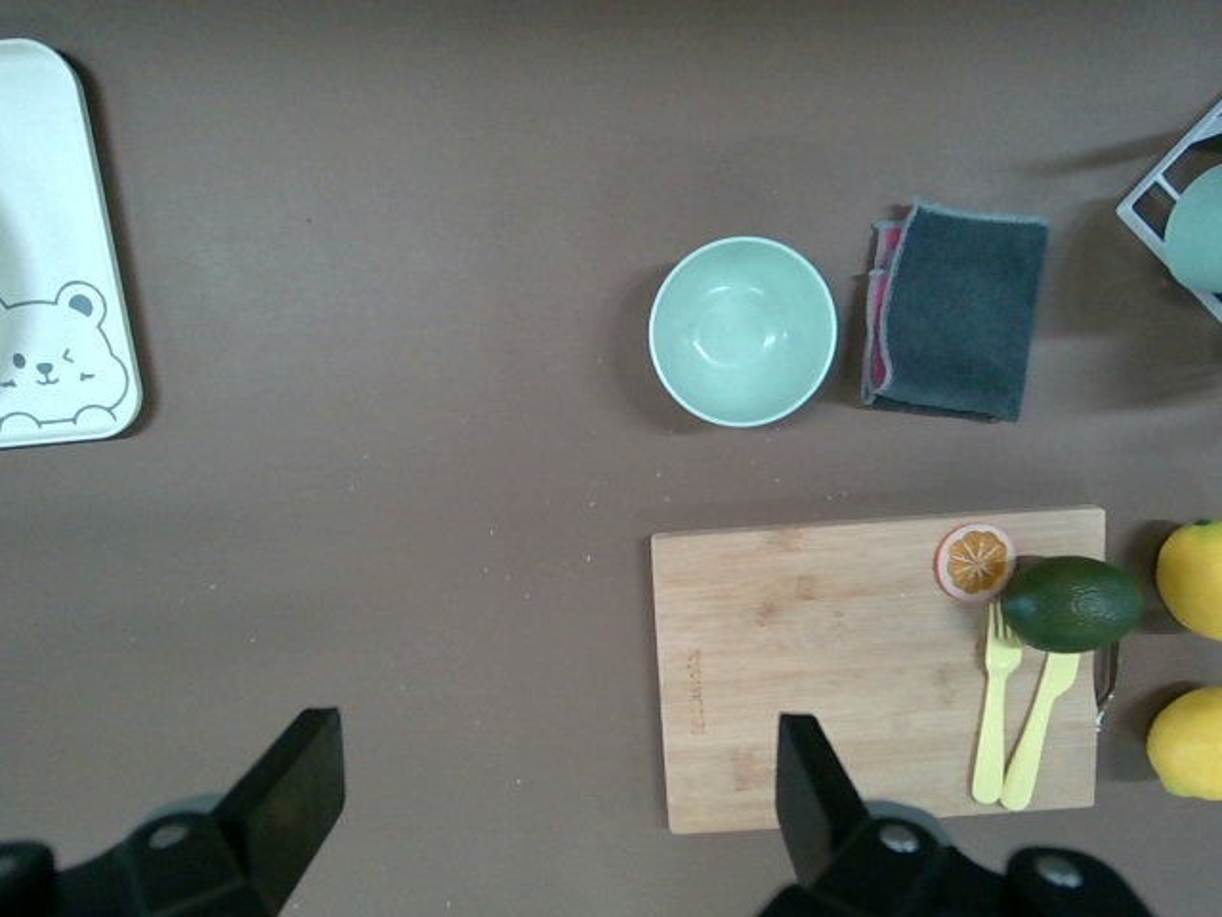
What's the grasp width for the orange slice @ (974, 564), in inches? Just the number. 2.2
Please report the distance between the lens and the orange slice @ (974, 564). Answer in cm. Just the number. 53.2
